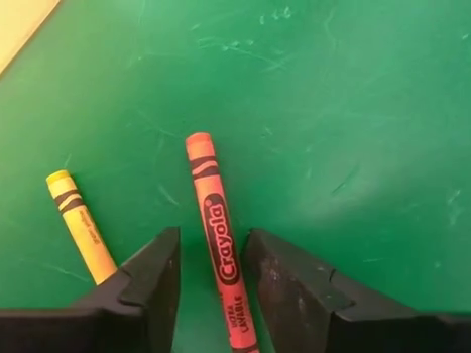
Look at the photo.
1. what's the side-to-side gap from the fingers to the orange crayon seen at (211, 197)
3 mm left
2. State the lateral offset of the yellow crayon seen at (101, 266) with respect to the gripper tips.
39 mm left
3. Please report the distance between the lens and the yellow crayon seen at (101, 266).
about 109 mm
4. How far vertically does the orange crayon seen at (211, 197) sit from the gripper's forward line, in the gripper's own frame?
16 mm up
